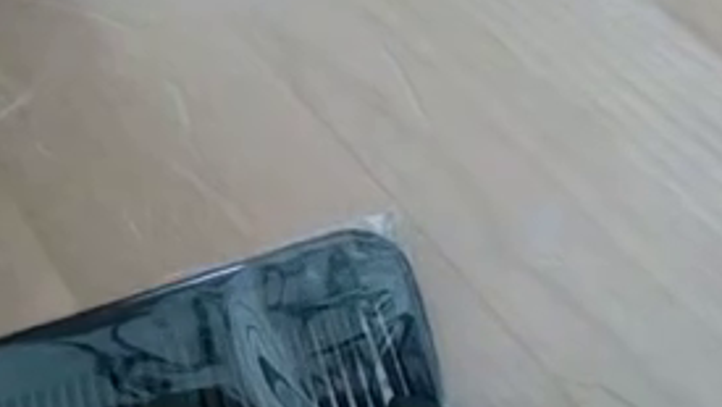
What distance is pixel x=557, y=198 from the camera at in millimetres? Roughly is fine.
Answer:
118 mm
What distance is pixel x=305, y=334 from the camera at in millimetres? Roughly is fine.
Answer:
112 mm
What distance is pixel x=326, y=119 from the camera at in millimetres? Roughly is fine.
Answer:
126 mm
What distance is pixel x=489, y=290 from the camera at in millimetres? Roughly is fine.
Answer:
114 mm
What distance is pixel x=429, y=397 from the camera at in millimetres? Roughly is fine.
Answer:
108 mm
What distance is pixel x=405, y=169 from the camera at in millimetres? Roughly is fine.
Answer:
122 mm
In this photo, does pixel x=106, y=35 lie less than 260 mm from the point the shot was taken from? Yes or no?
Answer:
yes
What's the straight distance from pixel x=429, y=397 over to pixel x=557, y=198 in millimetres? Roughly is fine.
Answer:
31 mm
